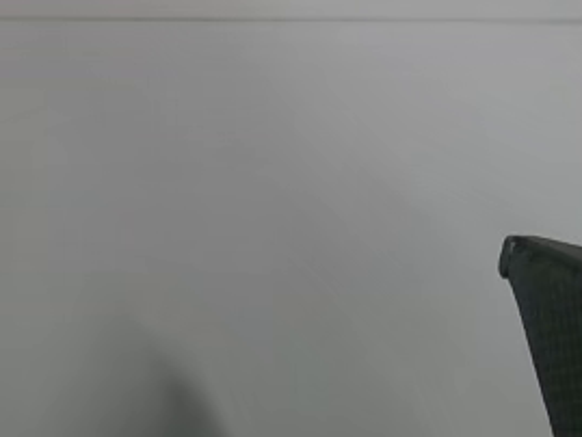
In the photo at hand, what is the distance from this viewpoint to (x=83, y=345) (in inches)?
5.98

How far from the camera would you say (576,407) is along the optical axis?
93mm

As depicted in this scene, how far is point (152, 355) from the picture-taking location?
0.155 metres

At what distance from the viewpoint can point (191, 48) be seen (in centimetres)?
23.6

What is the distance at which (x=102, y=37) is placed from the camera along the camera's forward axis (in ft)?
0.760

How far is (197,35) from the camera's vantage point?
9.54 inches

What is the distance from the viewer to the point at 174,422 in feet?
0.479

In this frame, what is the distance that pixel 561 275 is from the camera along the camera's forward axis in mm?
97

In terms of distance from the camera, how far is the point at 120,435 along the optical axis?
14.1 cm
